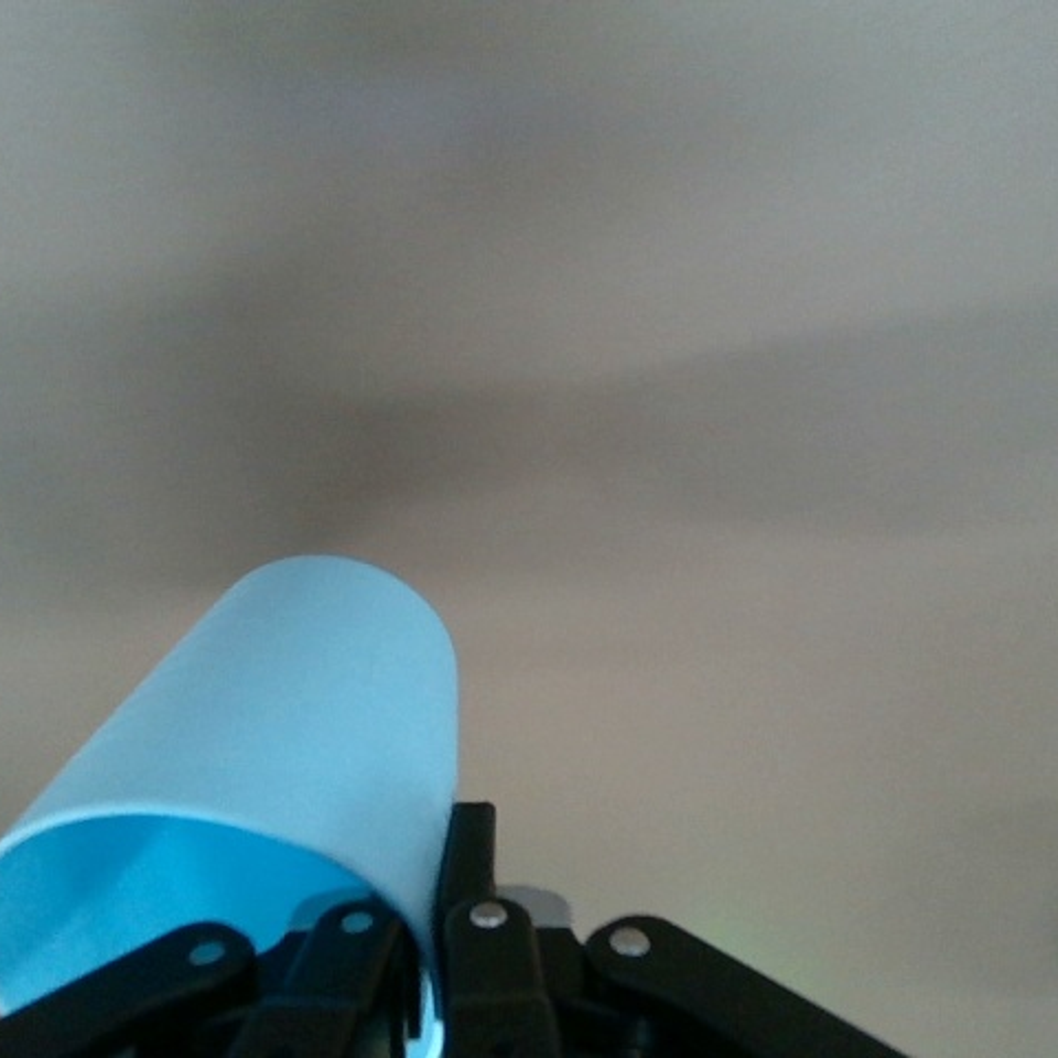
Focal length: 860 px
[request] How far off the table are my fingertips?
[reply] roughly 14.9 cm
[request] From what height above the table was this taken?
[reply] roughly 24.2 cm
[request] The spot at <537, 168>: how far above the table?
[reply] roughly 0.0 cm
